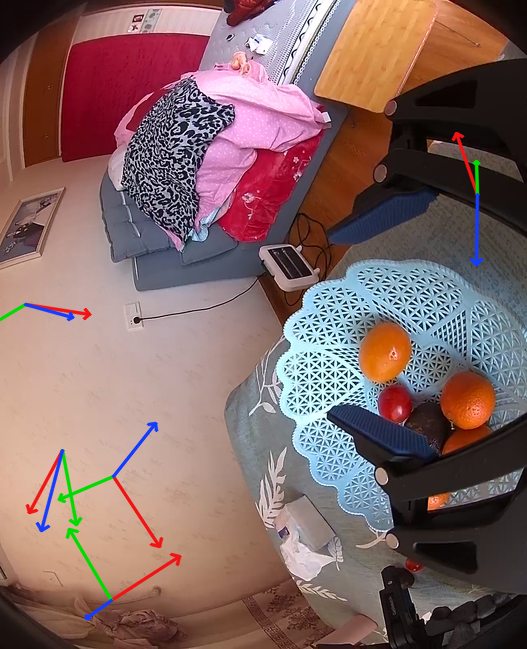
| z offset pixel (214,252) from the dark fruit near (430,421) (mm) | 1193 |
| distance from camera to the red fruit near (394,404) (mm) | 159 |
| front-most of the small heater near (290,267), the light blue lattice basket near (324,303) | light blue lattice basket |
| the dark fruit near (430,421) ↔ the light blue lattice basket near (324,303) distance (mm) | 113 |
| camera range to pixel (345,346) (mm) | 200 |
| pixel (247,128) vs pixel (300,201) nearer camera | pixel (247,128) |
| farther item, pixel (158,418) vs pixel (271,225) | pixel (271,225) |
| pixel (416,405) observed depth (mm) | 163 |
